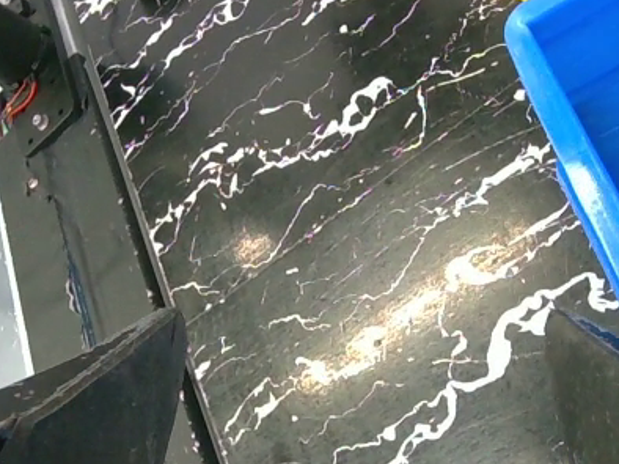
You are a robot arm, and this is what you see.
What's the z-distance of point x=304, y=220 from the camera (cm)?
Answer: Roughly 38.3 cm
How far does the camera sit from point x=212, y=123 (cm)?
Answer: Roughly 45.1 cm
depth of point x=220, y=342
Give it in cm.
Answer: Roughly 39.2 cm
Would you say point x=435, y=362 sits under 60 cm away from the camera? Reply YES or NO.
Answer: YES
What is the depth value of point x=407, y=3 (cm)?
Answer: Roughly 38.5 cm
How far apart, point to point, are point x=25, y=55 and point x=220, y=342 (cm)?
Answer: Roughly 34.2 cm
